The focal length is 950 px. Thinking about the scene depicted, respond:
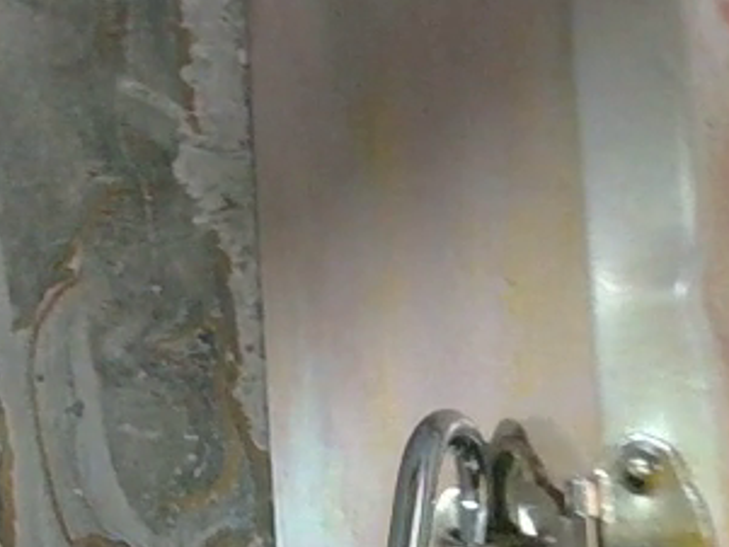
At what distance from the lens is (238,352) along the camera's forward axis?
158 millimetres

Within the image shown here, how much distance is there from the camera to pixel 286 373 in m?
0.16

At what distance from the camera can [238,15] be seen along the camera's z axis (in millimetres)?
169

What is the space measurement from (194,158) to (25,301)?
0.121 ft

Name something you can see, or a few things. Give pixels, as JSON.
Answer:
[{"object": "pink book-shaped box", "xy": [403, 136]}]

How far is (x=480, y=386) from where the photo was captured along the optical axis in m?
0.12

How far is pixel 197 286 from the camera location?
15.5cm

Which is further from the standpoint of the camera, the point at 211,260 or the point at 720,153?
the point at 211,260

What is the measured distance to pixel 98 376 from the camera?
142 millimetres

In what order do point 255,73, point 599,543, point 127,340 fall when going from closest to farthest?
point 599,543, point 127,340, point 255,73

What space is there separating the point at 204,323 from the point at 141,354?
12mm

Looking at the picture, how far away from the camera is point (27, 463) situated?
5.28 inches

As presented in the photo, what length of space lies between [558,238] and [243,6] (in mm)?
84

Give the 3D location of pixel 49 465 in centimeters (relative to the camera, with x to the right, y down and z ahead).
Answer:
(-4.4, 2.7, 13.6)

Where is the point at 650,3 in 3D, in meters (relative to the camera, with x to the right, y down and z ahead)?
(0.031, -0.030, 0.101)

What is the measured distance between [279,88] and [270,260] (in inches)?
1.15

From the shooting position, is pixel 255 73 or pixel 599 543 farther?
pixel 255 73

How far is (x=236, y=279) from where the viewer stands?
160mm
